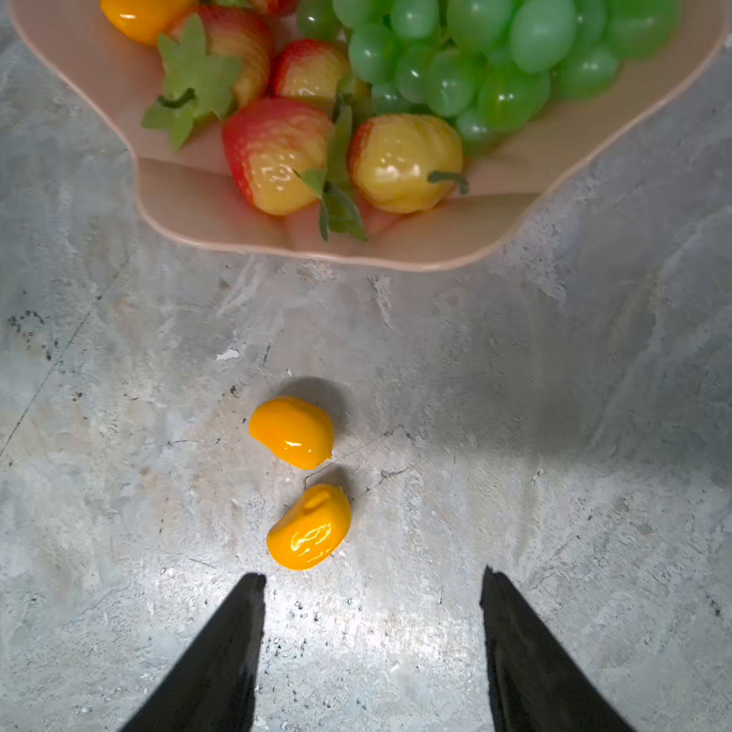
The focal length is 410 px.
1. Find the gripper displacement, left-right and up-down in the camera view, that aligns it with the fruit bowl located at (x=193, y=204). [millimetres]
64 mm to the left / 69 mm up
2. What's the approach-axis offset to the small yellow-orange oval fruit located at (x=307, y=535) from the fingertips? [millimetres]
63 mm
3. To get my fingers lined up with the small yellow-orange oval fruit located at (x=307, y=535), which way and how far do I move sideways? [millimetres]
25 mm to the left
